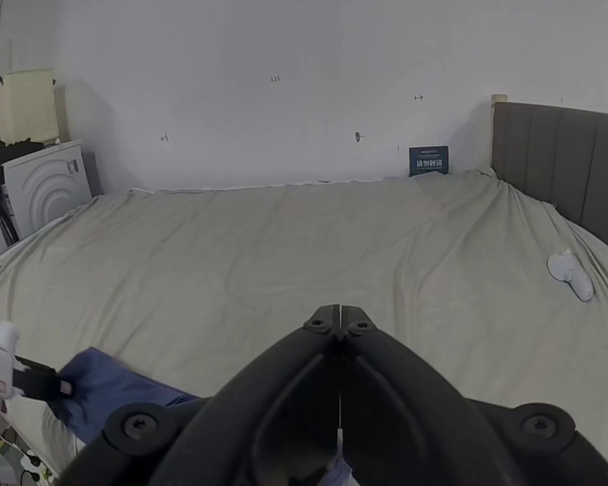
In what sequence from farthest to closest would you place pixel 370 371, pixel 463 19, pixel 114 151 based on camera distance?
pixel 114 151, pixel 463 19, pixel 370 371

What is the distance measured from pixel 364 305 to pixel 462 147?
979mm

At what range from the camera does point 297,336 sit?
0.315ft

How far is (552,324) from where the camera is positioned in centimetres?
33.3

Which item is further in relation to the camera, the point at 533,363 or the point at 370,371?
the point at 533,363

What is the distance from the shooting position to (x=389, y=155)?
1.169 meters

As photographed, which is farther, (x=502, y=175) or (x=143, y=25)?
(x=143, y=25)

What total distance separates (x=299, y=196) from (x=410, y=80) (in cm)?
67.2

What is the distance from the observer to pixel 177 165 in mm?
1402

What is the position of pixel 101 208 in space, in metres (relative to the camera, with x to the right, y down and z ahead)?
(-0.956, -0.111, 1.158)

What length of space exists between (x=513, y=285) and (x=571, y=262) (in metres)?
0.131

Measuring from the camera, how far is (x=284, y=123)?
119.4cm

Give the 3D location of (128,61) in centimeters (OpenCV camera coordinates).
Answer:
(-99.7, -91.1, 118.3)

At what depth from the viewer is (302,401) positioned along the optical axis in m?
0.076

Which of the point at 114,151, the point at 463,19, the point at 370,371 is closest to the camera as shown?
the point at 370,371

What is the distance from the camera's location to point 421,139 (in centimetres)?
110.7

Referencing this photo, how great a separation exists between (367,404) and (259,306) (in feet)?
1.522

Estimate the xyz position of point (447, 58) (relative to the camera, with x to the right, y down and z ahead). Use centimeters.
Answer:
(58.9, -74.5, 91.7)

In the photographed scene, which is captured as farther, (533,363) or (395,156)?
(395,156)

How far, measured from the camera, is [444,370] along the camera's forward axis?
1.129 ft

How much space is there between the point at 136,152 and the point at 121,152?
13.4 cm

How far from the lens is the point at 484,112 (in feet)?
3.233

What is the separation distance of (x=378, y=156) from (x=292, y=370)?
1221mm
